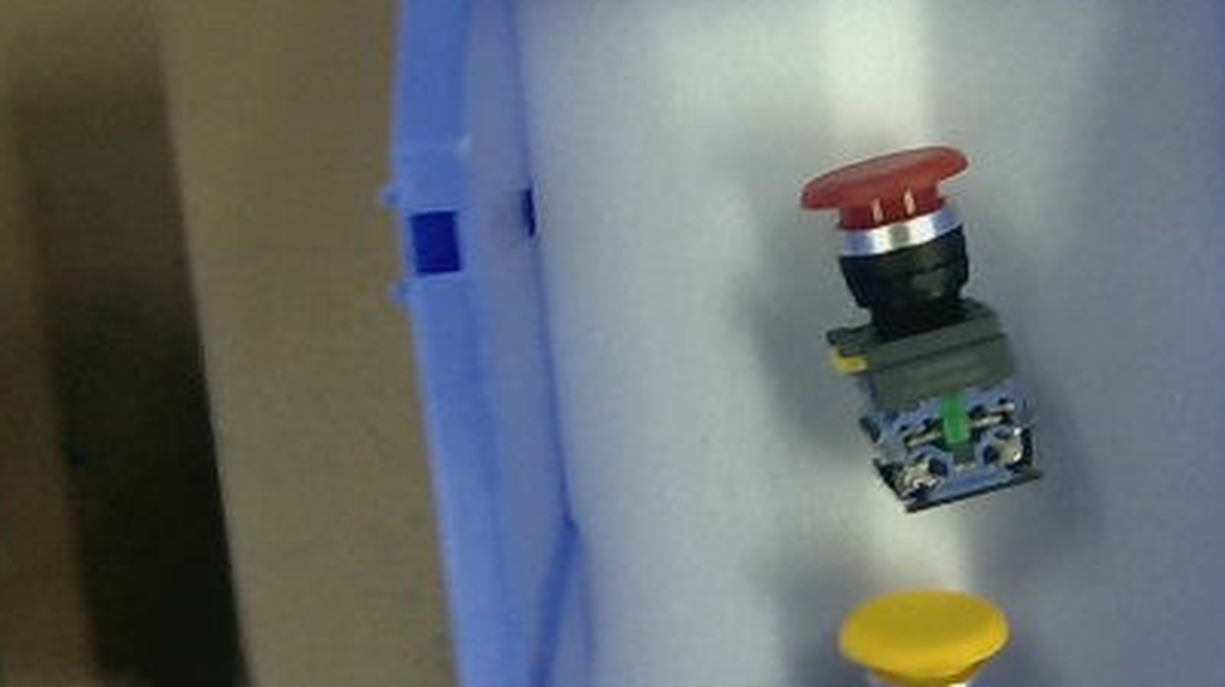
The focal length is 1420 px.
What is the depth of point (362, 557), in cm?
37.7
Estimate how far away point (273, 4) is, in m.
0.364
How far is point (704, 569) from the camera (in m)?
0.351
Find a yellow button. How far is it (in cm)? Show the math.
Location: (924, 639)
Opposite edges: (841, 638), (1006, 638)
Apparent span = 1006 - 841 = 165 px
Actual span ~ 3.8 cm
Depth = focal length * actual span / apparent span = 1420 * 3.8 / 165 = 32.7 cm
